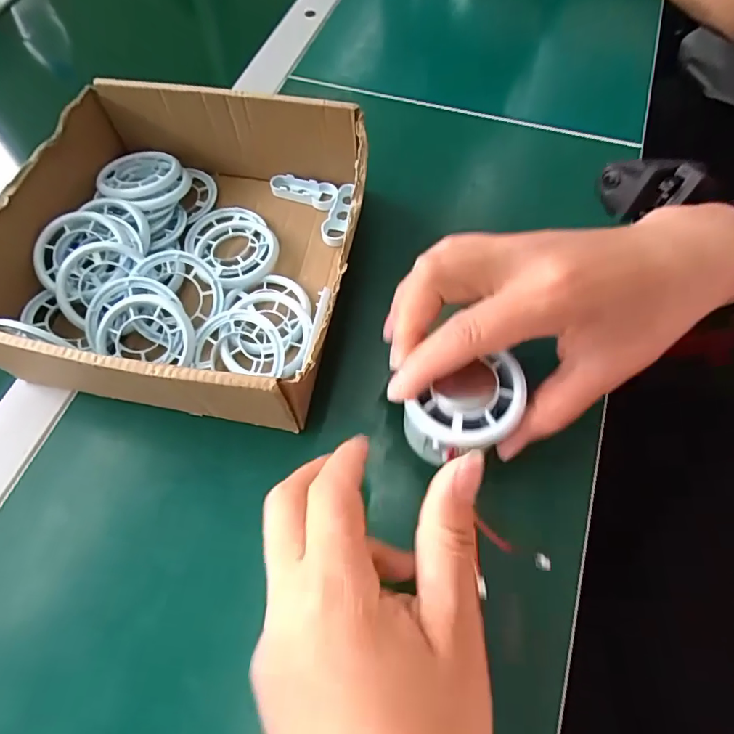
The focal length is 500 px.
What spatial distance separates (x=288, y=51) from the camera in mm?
496

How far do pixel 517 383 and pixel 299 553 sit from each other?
124 millimetres

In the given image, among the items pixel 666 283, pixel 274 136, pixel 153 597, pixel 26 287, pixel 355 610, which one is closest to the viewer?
pixel 355 610

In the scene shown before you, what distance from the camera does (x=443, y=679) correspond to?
0.161 meters

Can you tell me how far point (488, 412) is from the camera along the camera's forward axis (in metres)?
0.233

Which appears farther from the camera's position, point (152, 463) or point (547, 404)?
point (152, 463)

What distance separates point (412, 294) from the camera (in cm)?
22.2

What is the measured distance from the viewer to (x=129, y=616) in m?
0.248

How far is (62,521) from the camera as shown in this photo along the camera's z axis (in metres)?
0.267

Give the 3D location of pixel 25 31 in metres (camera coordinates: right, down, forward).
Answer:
(-0.547, -0.538, 0.754)

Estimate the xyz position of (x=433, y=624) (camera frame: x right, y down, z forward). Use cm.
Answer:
(2.2, 8.6, 17.2)

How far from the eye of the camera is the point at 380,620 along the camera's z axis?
6.39 inches

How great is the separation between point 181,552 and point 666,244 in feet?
0.924

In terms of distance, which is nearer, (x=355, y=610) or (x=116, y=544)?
(x=355, y=610)

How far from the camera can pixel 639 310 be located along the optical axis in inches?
8.39

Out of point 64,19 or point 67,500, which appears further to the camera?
point 64,19

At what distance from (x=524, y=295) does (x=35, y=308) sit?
286 mm

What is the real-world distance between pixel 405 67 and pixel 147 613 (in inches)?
26.96

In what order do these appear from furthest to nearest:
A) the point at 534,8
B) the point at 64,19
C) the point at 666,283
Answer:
the point at 64,19
the point at 534,8
the point at 666,283

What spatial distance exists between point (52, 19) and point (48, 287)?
0.748m

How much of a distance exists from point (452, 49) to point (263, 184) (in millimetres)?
451

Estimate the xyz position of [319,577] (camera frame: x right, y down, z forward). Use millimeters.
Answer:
(-16, 69, 168)

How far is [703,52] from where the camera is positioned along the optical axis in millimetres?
639
